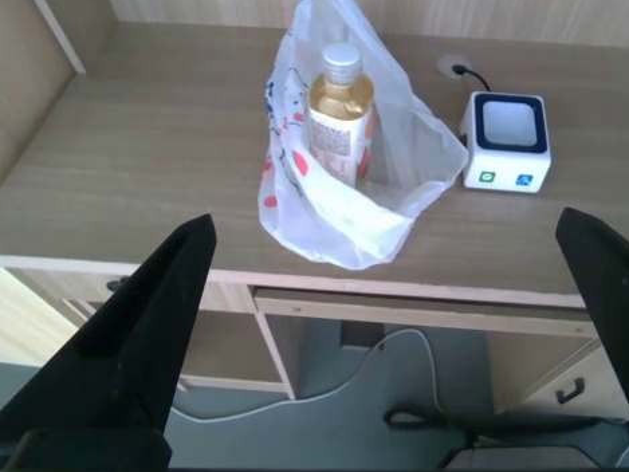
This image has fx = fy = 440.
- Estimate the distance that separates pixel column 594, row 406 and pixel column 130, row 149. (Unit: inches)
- 37.3 inches.
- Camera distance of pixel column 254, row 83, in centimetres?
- 67.2 centimetres.
